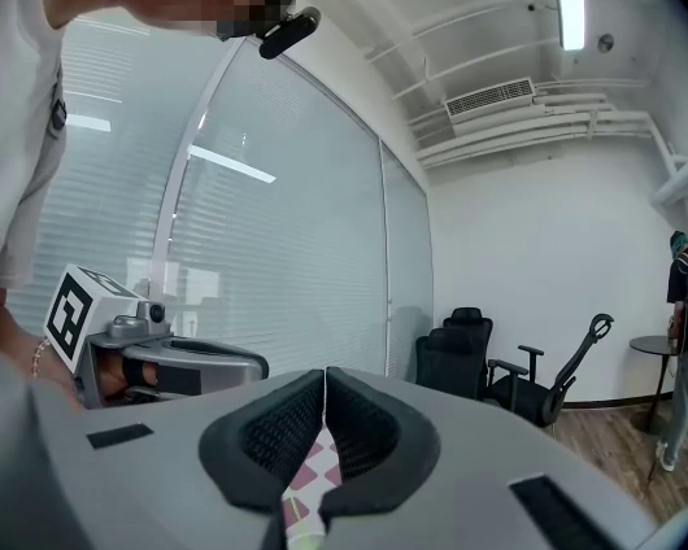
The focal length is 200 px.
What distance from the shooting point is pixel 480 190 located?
1882 millimetres

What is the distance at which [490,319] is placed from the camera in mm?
1706

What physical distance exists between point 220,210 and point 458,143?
223.7 cm

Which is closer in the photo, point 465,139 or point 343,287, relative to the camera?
point 343,287

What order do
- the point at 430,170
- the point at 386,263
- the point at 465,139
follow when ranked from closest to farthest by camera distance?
the point at 386,263 → the point at 465,139 → the point at 430,170

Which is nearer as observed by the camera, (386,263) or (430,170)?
(386,263)

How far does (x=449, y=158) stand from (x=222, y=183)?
88.75 inches

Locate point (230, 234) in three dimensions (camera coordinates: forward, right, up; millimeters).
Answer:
(490, -314, 114)

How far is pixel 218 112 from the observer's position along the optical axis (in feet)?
1.45

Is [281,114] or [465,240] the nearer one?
[281,114]

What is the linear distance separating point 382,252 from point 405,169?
1.01 meters

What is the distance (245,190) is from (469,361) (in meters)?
1.56

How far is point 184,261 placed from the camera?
393mm

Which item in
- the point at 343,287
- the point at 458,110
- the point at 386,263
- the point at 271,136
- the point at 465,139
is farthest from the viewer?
the point at 465,139

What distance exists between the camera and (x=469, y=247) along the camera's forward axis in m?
1.93

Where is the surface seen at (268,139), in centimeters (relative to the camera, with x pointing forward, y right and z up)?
(58.9, -26.5, 48.7)

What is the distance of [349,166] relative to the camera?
0.96m

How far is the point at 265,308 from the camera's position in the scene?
562 millimetres

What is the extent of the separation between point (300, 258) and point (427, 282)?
1488 mm

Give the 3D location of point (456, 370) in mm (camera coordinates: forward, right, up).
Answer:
(1179, 770, -647)

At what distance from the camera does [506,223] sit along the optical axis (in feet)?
5.57

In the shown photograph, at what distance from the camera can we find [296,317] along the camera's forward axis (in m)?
0.65

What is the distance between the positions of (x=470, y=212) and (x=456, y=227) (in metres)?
0.24
